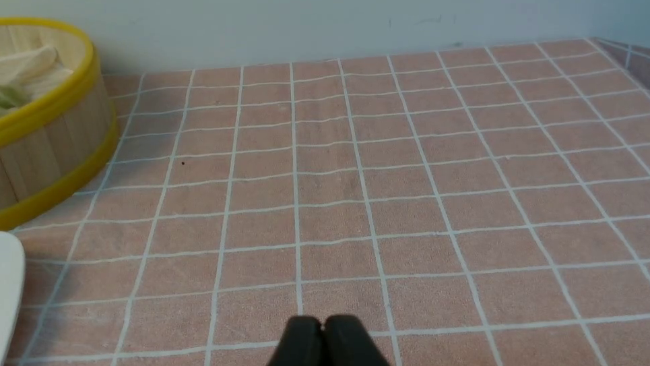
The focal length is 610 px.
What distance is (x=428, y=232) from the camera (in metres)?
0.38

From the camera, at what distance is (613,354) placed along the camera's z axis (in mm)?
299

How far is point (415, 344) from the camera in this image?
1.014 feet

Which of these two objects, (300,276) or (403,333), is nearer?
(403,333)

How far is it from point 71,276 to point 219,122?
0.663 ft

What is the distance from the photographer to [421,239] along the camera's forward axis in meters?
0.38

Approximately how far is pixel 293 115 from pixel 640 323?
31.1 centimetres

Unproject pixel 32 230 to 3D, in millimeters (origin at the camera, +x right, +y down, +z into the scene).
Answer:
(-199, 32, 409)

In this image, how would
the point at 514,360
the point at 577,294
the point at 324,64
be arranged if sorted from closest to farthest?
the point at 514,360 → the point at 577,294 → the point at 324,64

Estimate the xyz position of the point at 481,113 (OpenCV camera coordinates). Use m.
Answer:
(0.128, -0.057, 0.511)

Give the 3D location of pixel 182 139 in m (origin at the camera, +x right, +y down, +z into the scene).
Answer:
(-0.118, -0.036, 0.503)

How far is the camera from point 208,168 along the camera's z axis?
463 millimetres

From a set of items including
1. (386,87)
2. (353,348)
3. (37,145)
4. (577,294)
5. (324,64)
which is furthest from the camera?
(324,64)

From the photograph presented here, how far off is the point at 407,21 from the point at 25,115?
36.6 centimetres

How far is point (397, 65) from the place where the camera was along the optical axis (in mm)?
603

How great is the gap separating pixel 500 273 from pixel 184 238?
0.643 feet

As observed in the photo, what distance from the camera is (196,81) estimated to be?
1.957 ft

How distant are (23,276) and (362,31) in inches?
15.72

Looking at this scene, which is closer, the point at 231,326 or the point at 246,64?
the point at 231,326

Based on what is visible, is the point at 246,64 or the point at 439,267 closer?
the point at 439,267

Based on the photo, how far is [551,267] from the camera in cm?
35.2

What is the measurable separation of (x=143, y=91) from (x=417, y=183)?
29.8 cm

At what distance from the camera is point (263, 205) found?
41.8cm
